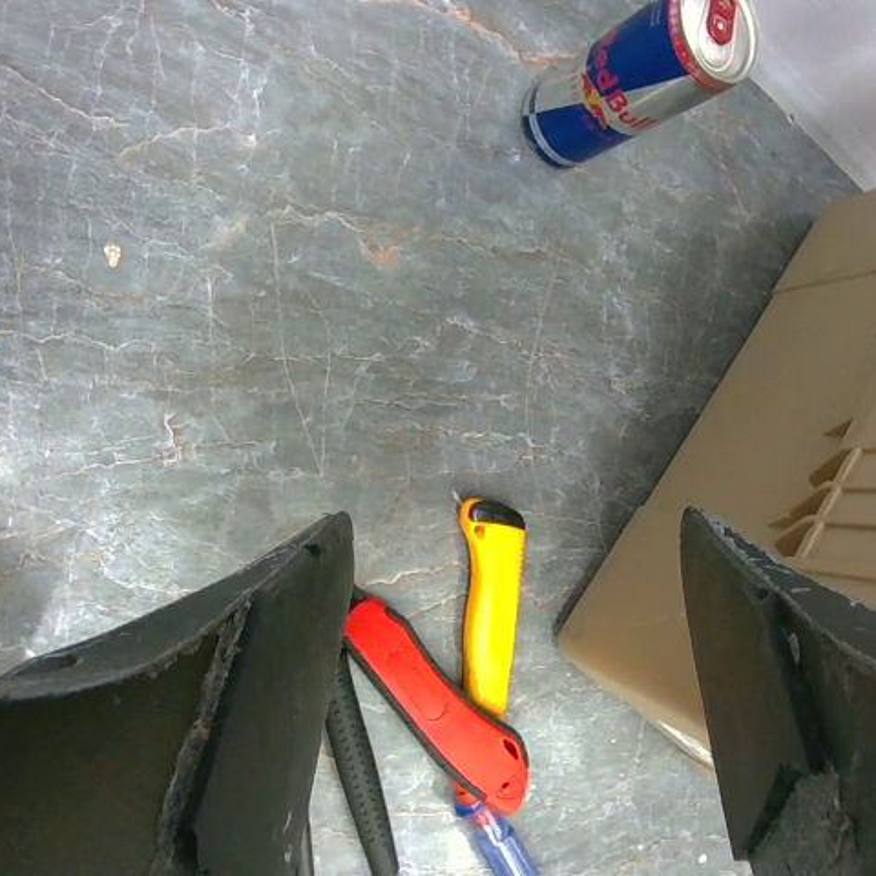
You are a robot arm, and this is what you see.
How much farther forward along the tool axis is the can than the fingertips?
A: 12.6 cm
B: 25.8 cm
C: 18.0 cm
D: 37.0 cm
B: 25.8 cm
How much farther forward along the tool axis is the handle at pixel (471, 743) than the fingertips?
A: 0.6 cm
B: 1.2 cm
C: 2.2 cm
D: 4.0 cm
D: 4.0 cm
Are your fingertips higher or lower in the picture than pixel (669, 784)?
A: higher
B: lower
A: higher
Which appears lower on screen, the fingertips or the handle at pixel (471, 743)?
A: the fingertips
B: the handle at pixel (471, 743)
B: the handle at pixel (471, 743)
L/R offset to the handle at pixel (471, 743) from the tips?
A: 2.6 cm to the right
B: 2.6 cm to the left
B: 2.6 cm to the left
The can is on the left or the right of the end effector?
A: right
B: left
A: right
